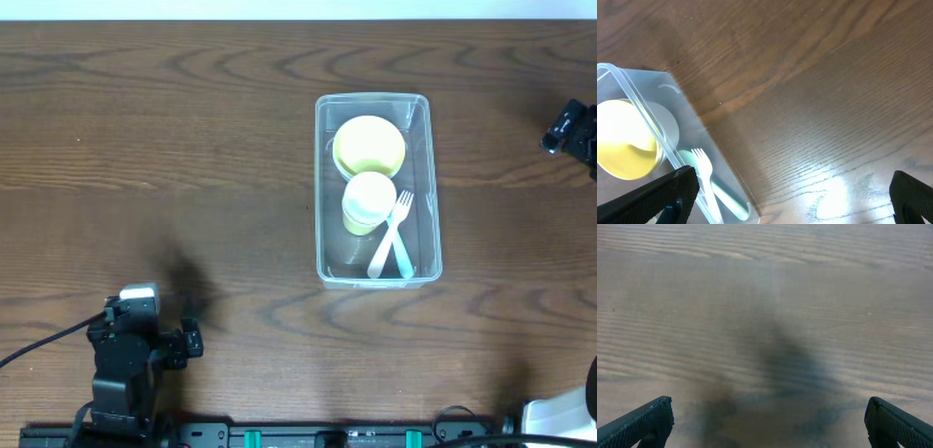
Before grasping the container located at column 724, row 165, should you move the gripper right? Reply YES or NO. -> NO
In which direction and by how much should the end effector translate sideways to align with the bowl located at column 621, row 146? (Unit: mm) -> 267 left
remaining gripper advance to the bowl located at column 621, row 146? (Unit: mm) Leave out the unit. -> 188
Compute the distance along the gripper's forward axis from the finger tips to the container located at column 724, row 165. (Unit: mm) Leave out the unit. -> 197
